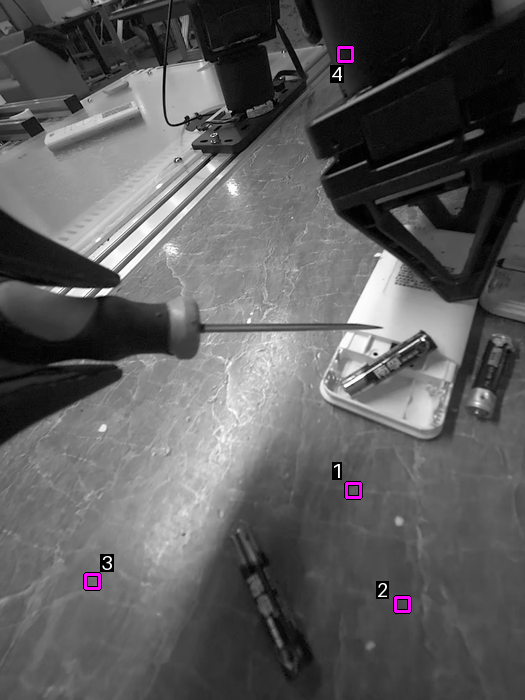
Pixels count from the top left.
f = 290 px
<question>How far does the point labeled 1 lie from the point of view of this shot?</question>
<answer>Approx. 132 mm.</answer>
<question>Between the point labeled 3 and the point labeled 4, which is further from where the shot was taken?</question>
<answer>The point labeled 3.</answer>
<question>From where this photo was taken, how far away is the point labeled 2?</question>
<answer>Approx. 111 mm.</answer>
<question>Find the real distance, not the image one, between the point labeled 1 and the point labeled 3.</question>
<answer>Approx. 112 mm.</answer>
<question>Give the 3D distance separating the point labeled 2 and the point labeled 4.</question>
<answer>Approx. 198 mm.</answer>
